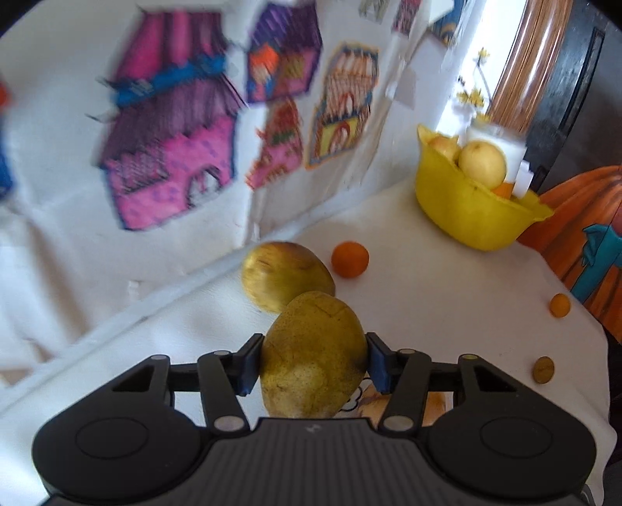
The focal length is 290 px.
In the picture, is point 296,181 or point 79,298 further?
point 296,181

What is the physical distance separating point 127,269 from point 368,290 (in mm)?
189

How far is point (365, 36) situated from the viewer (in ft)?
0.516

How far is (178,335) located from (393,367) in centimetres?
14.0

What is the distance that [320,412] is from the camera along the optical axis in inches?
4.30

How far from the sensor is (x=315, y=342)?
0.115 meters

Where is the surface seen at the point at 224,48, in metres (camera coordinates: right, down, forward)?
(-0.041, -0.102, 0.099)

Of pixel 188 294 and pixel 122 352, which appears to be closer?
pixel 122 352

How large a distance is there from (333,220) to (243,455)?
0.274m

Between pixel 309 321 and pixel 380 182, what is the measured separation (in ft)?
0.954

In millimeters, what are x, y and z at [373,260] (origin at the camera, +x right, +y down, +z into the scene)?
(58, -9, 277)

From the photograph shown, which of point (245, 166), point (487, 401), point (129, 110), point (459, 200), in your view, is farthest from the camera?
point (459, 200)

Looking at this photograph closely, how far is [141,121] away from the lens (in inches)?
3.78

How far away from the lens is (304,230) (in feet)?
0.913

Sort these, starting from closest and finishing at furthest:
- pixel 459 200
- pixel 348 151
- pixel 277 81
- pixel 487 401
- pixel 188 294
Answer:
1. pixel 487 401
2. pixel 277 81
3. pixel 188 294
4. pixel 348 151
5. pixel 459 200

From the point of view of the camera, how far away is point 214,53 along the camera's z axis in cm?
9.7

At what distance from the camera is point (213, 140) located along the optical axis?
132mm

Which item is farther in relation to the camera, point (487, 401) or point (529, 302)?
point (529, 302)

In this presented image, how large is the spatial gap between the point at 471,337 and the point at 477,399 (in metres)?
0.205

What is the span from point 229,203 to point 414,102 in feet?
0.889

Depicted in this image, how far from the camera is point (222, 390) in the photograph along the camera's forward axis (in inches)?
2.98

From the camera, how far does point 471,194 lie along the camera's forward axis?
27.0 cm

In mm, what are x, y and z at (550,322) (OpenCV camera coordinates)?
(317, 69, 286)
